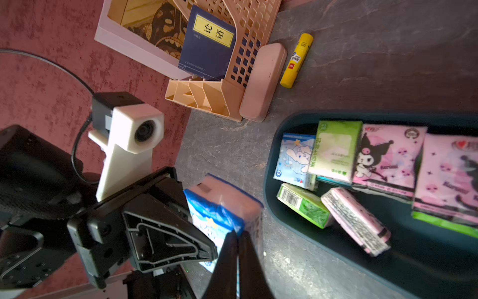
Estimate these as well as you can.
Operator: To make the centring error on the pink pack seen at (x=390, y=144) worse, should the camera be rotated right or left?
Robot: left
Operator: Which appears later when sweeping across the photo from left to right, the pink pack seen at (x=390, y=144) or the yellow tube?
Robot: the pink pack
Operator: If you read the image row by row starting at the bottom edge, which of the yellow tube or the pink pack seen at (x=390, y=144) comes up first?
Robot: the pink pack
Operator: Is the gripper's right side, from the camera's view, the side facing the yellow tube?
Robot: yes
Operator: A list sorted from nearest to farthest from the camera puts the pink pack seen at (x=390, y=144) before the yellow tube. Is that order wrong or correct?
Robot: correct
